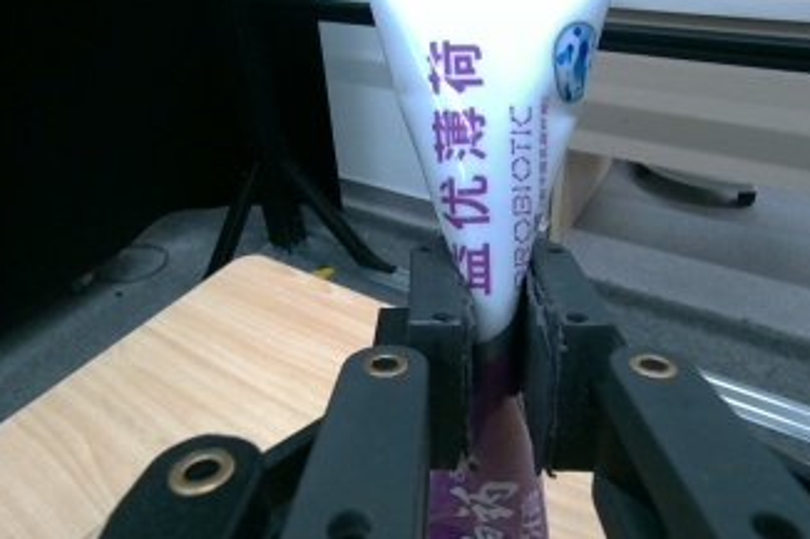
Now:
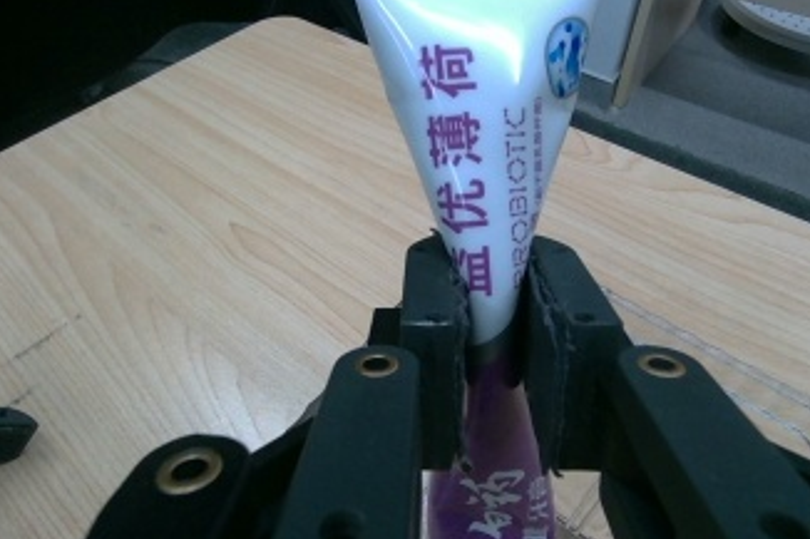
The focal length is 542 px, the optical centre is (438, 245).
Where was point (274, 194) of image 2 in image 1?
[246, 406]
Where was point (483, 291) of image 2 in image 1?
moved
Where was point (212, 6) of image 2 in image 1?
[193, 196]
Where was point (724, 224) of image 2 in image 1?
hidden
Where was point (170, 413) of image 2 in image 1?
out of view
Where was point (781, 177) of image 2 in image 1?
[700, 299]
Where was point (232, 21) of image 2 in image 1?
[211, 205]
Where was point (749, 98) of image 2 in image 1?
[665, 230]
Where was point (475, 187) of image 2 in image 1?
moved
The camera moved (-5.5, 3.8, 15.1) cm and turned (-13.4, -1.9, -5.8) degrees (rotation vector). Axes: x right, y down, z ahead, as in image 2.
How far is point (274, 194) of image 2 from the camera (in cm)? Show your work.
In image 1: (246, 406)
Lens distortion: small
With the camera's turn undone = (246, 406) rotated by (13.4, 1.9, 5.8) degrees = (264, 256)
Disparity in y = 256 − 194 = 62 px
Pixels from centre = 256 − 245 = 11 px
Depth = (focal length × move down − pixels from centre × move ahead) ÷ disparity = (542 × 3.8 − 11 × 15.1) ÷ 62 = (2059.6 − 166.1) ÷ 62 = 1893.5 ÷ 62 = 30.5 cm
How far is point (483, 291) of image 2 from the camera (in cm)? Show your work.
In image 1: it moved, so can't triangulate
Depth ≈ 8.8 cm
